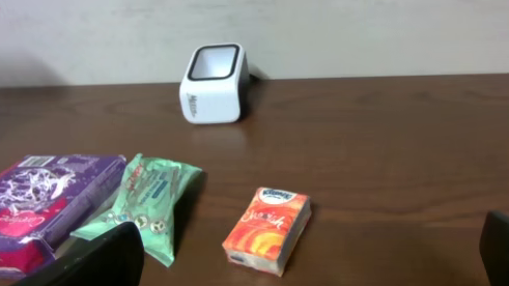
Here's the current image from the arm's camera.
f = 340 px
(1) Is the gap between the fingertips and the purple packet smaller than 60 centimetres?
Solution: yep
(2) how far is the white barcode label away from the gripper tips
Use cm. Just the number.
Solution: 38.4
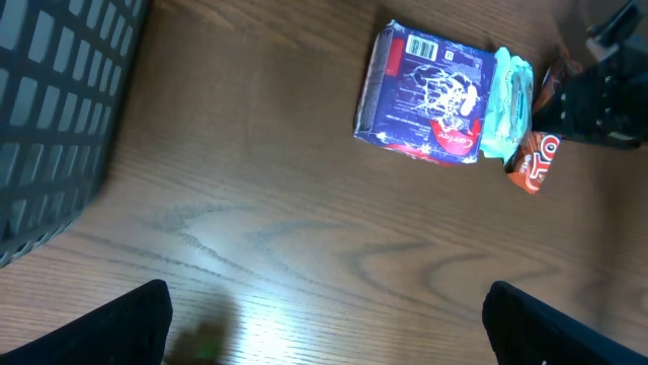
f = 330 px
(3) Is the gap between the fingertips and the barcode label smaller than 47 centimetres?
Solution: yep
(4) how far is the purple packet at [423, 100] away from the gripper tips
Use cm. Just the number.
Solution: 28.1
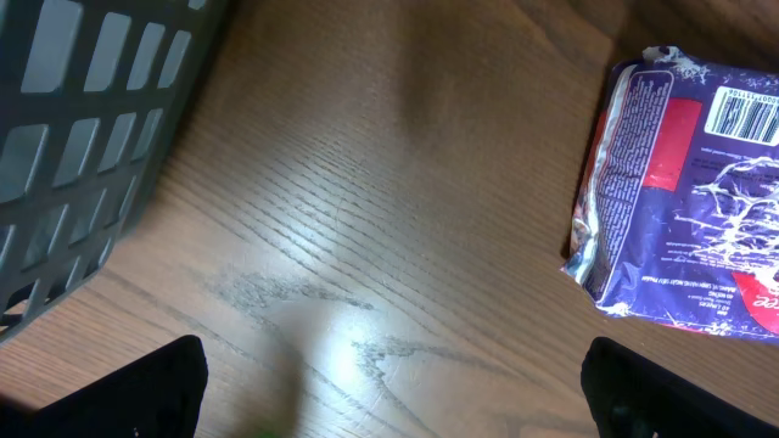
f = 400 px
(5) Is the gap between the fingertips and the white barcode label smaller than 10 centimetres?
Solution: nope
(6) how far is the purple packet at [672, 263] away from the gripper tips
Use cm. Just the number.
Solution: 15.4
